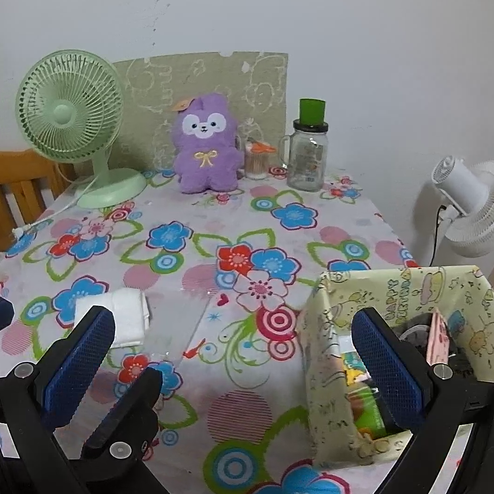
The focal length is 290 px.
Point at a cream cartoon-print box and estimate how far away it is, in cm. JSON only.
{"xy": [328, 375], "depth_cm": 16.9}
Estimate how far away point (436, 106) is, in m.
0.60
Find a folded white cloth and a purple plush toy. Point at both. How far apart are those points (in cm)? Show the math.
Folded white cloth: at (123, 319), depth ~ 29.0 cm
Purple plush toy: at (207, 144), depth ~ 56.0 cm
Offset across the image ~ 27.7 cm
Depth offset = 56.0 - 29.0 = 27.0 cm
Straight-line distance = sqrt(offset across the image**2 + depth offset**2) = sqrt(27.7**2 + 27.0**2) = 38.7 cm
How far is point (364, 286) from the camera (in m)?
0.24
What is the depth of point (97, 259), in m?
0.42
